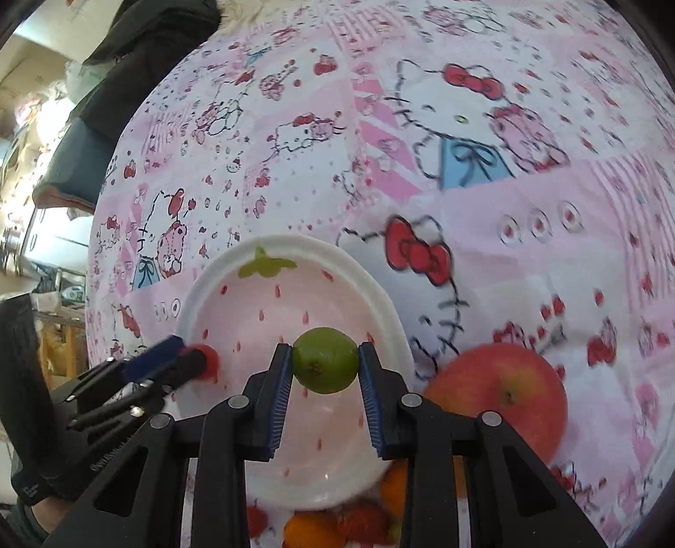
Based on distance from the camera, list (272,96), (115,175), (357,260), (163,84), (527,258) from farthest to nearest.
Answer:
1. (163,84)
2. (115,175)
3. (272,96)
4. (357,260)
5. (527,258)

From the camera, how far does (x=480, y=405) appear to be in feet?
0.267

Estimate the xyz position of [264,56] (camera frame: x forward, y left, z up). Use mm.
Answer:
(285, 101, 319)

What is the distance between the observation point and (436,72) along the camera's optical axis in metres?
0.165

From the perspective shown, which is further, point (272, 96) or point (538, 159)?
point (272, 96)

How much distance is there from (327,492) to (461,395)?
11.4 cm

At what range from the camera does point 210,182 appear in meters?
0.246

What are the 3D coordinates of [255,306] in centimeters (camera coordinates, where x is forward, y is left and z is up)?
(20.4, 6.4, -2.6)

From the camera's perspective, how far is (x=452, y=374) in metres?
0.102

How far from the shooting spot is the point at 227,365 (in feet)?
0.667

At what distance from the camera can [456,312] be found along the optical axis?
0.140 meters

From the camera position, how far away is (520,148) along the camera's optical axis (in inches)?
5.11

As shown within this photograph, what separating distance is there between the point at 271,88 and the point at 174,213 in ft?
0.600

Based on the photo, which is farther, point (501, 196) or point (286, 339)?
point (286, 339)

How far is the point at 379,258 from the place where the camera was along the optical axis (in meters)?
0.160

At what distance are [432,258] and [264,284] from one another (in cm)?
12.3

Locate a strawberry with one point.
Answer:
(363, 523)
